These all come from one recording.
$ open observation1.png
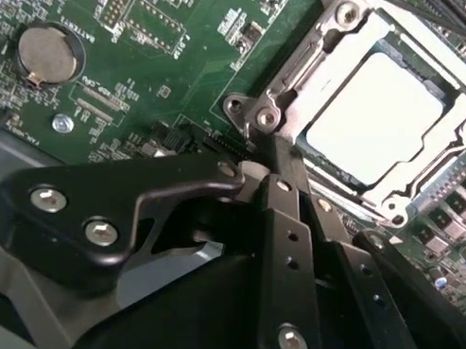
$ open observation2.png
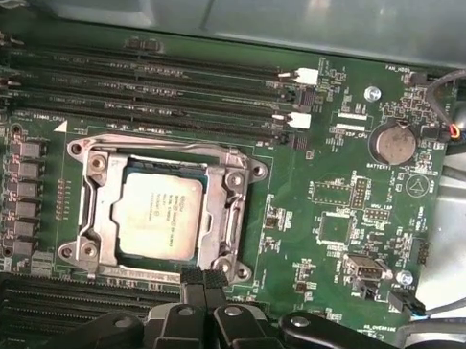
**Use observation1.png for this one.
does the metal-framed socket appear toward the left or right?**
right

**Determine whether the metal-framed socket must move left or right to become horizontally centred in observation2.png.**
right

